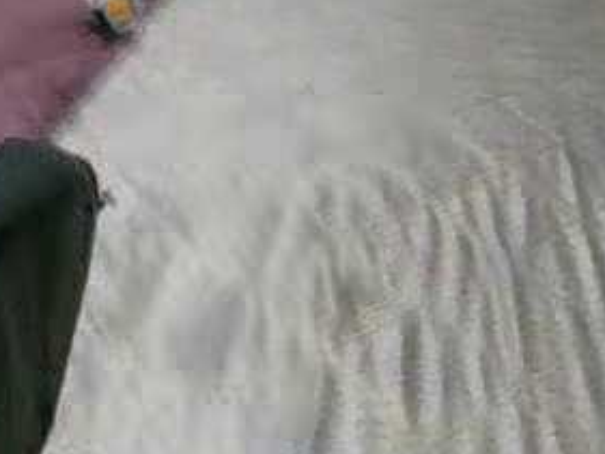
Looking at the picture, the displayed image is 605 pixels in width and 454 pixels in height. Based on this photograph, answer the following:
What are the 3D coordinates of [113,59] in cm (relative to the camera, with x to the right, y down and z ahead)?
(-20.2, -17.9, 92.5)

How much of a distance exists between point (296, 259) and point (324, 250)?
26 millimetres

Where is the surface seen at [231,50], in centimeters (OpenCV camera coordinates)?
(-7.9, -19.6, 96.2)

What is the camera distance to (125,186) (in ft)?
2.504

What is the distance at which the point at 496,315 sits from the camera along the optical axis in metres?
0.668

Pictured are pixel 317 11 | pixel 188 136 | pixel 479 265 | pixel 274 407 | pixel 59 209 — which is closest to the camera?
pixel 59 209

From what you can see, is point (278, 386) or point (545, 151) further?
point (545, 151)

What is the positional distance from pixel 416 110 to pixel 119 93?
301 millimetres

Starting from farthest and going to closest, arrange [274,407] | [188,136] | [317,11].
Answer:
[317,11]
[188,136]
[274,407]

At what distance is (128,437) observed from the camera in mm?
562

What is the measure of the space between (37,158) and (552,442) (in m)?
0.542

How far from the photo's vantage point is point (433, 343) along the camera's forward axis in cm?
64.2

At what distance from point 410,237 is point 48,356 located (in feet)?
2.133

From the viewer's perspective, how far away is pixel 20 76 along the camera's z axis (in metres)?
0.840

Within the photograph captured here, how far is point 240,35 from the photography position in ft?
3.251

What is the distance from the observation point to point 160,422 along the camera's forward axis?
572 mm

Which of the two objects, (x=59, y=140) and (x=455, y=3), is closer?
(x=59, y=140)

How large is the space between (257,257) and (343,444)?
183 mm

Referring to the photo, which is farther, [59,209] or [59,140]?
[59,140]

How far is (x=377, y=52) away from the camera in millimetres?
981

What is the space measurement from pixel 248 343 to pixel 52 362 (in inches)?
21.32

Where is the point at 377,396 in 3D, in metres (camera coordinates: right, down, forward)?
(0.050, 0.111, 0.599)

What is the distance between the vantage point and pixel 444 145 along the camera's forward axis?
2.762 ft
